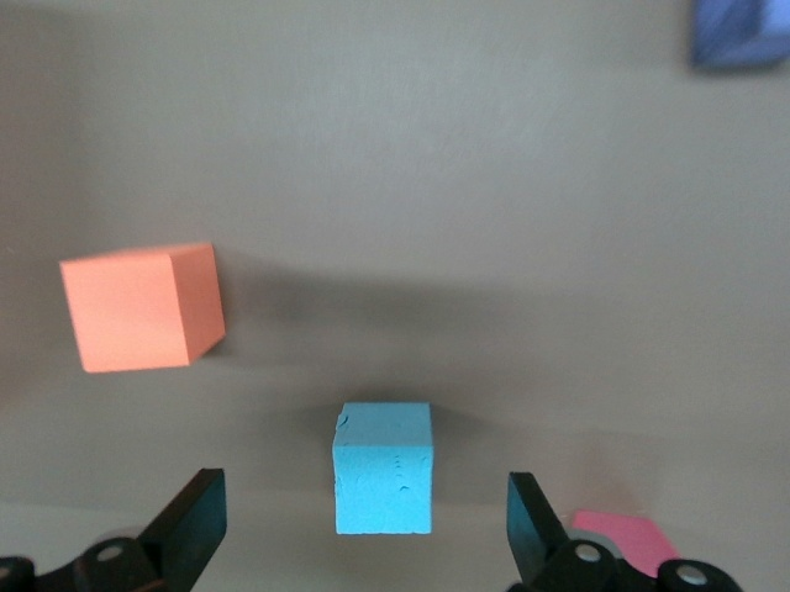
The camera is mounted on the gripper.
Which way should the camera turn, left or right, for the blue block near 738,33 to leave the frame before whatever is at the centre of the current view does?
left
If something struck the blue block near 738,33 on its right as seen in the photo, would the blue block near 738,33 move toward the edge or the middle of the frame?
the middle
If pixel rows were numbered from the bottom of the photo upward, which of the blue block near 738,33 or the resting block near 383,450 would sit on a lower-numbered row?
the resting block
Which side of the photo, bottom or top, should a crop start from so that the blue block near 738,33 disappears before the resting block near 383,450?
top
